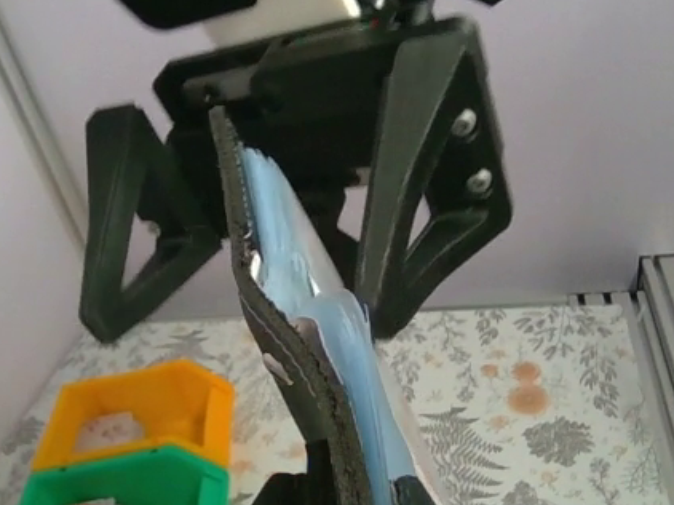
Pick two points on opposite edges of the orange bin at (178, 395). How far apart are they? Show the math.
Physical size: about 18.7 cm
Opposite edges: (51, 416), (231, 414)
Size in pixels = sqrt((231 - 51)^2 + (416 - 414)^2) = 180 px
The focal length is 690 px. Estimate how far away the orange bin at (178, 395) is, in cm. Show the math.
Distance from the camera = focal length * physical size / size in pixels = 690 * 18.7 / 180 = 71.7 cm
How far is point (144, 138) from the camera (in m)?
0.228
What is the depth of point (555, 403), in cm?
69.0
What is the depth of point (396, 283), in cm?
16.9
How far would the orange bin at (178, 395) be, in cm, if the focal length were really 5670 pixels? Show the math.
Distance from the camera = focal length * physical size / size in pixels = 5670 * 18.7 / 180 = 589.0 cm
